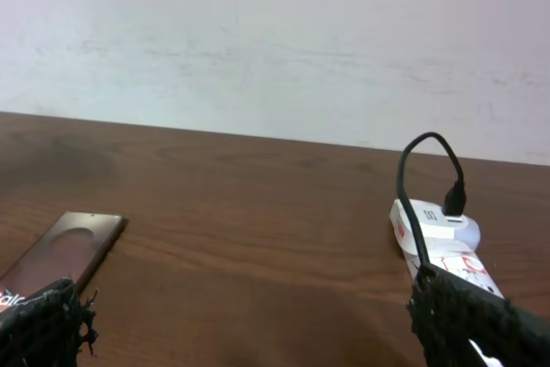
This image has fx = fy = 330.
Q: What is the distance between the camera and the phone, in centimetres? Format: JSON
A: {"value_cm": 32}
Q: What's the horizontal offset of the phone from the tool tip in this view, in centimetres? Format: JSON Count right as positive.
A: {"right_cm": -17}
